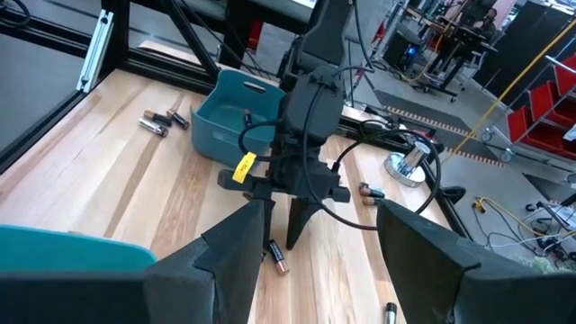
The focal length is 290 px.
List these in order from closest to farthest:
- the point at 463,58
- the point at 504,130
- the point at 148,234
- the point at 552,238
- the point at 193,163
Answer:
the point at 148,234, the point at 193,163, the point at 552,238, the point at 504,130, the point at 463,58

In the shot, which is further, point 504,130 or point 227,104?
point 504,130

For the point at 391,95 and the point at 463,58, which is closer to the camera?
the point at 391,95

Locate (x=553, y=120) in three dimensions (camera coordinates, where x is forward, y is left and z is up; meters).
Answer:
(3.228, -2.930, 0.484)

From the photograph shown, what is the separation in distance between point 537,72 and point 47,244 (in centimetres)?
463.1

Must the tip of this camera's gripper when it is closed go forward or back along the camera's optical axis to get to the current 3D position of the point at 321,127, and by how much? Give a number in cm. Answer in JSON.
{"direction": "forward", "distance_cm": 20.9}

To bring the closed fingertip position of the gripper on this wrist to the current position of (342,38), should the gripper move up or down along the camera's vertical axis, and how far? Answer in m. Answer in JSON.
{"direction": "up", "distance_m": 0.186}

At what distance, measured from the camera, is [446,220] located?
61.4 cm

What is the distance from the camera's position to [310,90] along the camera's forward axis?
31.3cm

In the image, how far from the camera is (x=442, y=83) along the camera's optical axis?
4.59 meters

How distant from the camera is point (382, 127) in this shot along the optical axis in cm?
75.9

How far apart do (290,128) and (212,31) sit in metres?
0.77

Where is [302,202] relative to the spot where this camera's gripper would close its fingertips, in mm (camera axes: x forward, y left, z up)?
(297, -3, -37)

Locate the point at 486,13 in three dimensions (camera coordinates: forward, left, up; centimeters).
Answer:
(401.5, -270.1, 209.9)

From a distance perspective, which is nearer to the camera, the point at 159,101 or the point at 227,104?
the point at 159,101

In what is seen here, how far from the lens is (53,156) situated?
385 millimetres

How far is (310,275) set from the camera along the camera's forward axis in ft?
1.29

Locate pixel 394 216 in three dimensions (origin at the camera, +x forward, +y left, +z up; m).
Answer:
(0.089, -0.031, -0.016)

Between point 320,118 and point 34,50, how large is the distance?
57.4 cm

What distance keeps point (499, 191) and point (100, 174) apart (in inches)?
135.47

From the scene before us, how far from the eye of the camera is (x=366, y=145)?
0.73 meters

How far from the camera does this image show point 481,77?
4769mm

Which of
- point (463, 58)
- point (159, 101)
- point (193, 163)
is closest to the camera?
point (193, 163)

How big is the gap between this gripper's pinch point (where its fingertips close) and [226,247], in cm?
4.8

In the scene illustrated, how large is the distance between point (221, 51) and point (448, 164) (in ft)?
8.99

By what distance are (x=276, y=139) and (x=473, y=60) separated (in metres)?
5.54

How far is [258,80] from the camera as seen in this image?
596mm
